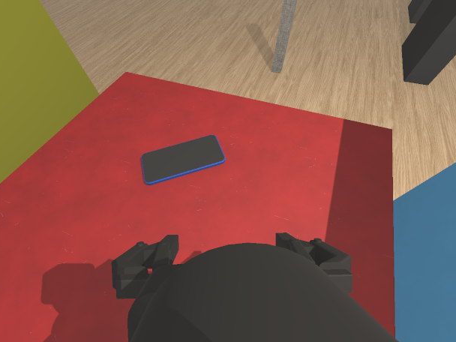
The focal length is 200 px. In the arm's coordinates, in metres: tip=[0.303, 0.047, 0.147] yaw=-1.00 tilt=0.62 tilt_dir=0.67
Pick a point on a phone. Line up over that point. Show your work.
Phone: pixel (181, 159)
Going straight down, the gripper lands at: (229, 268)
Offset right in the picture ≈ -0.080 m
Offset up in the picture ≈ 0.192 m
Picture right, in the arm's axes = (cos(yaw), sin(yaw)) = (cos(-1.00), sin(-1.00)) = (0.540, -0.841)
Picture up, in the arm's axes = (-sin(yaw), cos(yaw)) = (0.841, 0.540)
Move = offset right · picture right + offset up · picture up = -0.080 · (0.540, -0.841) + 0.192 · (0.841, 0.540) = (0.118, 0.171) m
Goal = tip + move = (0.303, 0.047) + (0.118, 0.171) = (0.421, 0.218) m
Length of the move = √(0.118² + 0.171²) = 0.208 m
Lined up already (within 0.02 m)? 0.208 ≥ 0.02, so no
